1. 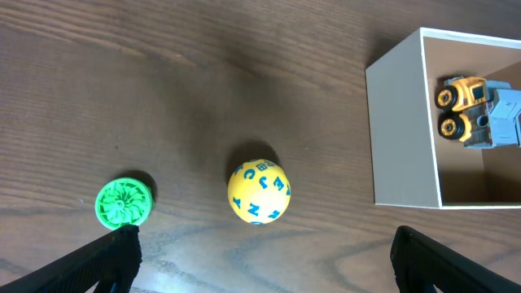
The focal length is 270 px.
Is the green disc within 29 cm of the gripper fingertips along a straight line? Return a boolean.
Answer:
True
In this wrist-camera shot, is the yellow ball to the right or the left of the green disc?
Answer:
Right
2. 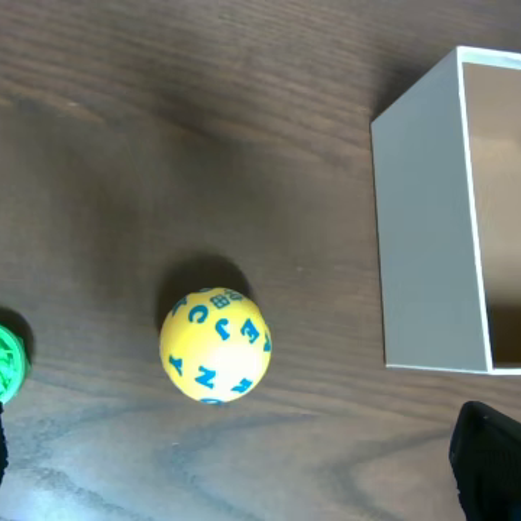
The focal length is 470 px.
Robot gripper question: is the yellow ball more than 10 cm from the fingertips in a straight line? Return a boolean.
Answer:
True
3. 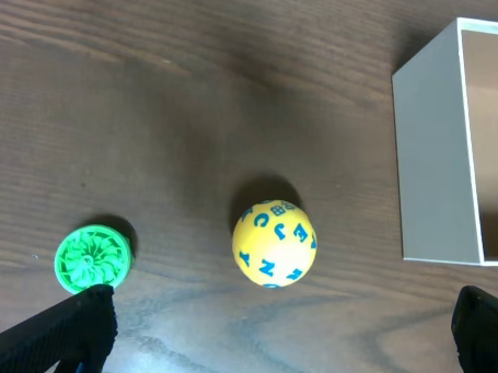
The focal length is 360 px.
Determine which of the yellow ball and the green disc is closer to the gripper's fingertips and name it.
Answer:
The yellow ball
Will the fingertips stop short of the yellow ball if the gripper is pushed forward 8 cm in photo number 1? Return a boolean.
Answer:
True
